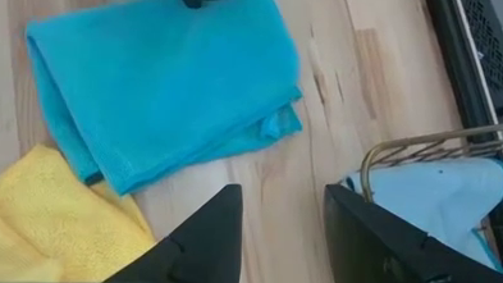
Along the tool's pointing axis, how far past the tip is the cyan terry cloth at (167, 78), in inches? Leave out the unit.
9.0

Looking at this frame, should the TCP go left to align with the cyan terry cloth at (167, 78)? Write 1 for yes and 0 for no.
1

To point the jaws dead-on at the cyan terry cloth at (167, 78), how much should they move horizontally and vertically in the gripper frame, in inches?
left: 2.9, then down: 0.9

